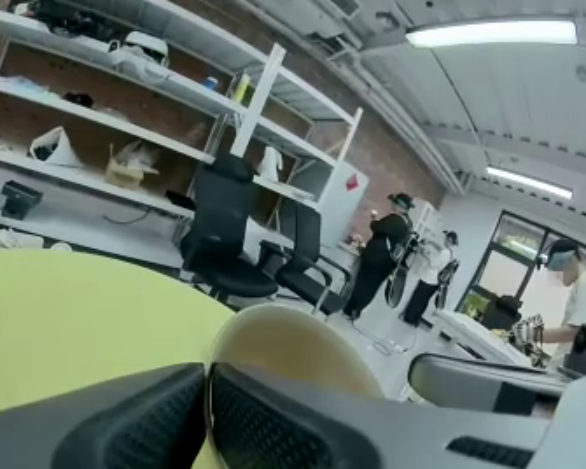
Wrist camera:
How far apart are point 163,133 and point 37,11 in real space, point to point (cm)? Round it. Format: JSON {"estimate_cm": 144}
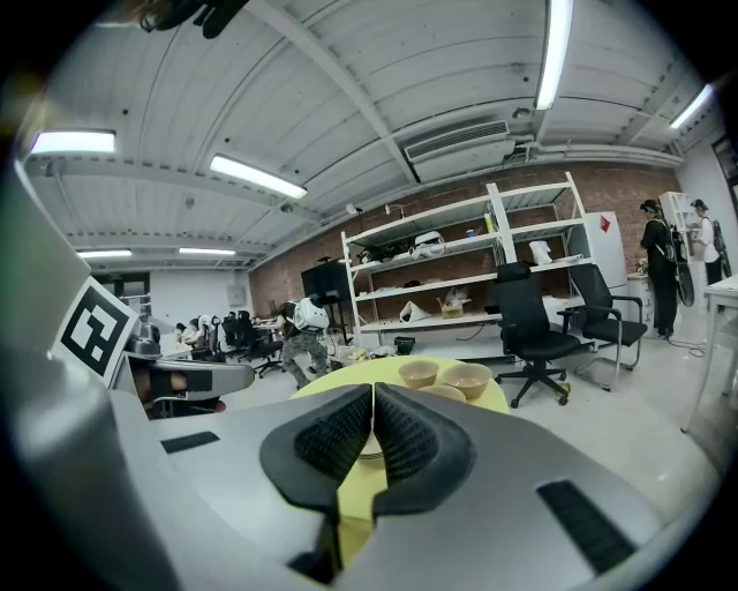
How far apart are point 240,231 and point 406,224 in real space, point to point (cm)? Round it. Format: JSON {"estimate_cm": 368}
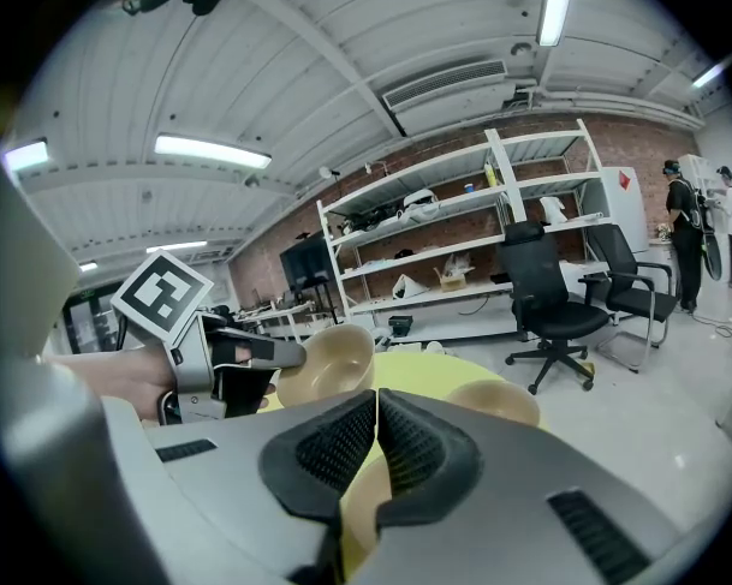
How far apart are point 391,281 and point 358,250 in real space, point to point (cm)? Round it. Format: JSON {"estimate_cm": 72}
